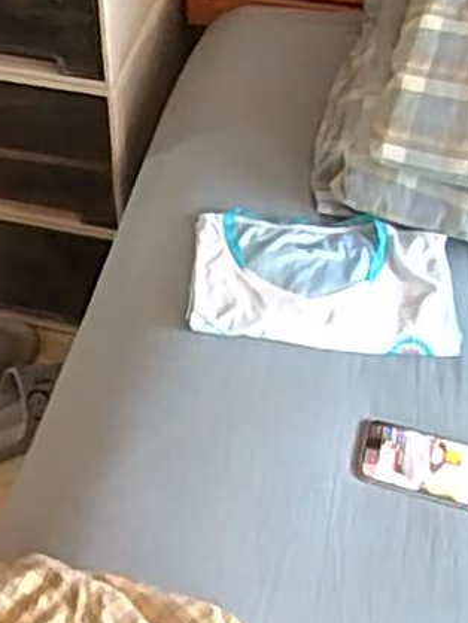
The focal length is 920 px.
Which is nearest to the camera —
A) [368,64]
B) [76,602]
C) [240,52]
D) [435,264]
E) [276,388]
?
[76,602]

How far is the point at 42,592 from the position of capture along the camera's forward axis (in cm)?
81.4

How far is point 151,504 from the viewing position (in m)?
0.924

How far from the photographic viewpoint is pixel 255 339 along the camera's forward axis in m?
1.019

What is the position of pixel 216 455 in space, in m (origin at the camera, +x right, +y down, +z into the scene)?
(-0.017, 0.144, 0.946)

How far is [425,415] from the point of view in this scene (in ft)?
3.242

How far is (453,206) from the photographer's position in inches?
41.82

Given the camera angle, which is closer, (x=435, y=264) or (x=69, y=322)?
(x=435, y=264)

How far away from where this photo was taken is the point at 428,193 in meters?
1.056

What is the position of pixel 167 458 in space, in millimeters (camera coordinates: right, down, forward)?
(-67, 147, 948)

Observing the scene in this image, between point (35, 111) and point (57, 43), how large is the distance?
0.420 ft

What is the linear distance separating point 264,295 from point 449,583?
0.352m

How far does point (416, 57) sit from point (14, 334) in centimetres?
90.4

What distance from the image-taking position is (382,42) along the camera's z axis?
1246mm

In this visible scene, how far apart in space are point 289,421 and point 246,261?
0.208 m

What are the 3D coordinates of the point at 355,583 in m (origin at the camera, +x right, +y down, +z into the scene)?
(0.113, 0.251, 0.882)

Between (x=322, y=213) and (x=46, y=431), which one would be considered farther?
(x=322, y=213)

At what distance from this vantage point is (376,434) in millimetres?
968

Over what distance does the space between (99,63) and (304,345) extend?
0.454 metres

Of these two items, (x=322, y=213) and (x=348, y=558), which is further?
(x=322, y=213)

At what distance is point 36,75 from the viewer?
3.889ft

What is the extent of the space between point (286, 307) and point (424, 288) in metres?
0.168

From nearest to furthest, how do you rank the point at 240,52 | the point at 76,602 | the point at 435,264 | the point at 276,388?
the point at 76,602, the point at 276,388, the point at 435,264, the point at 240,52
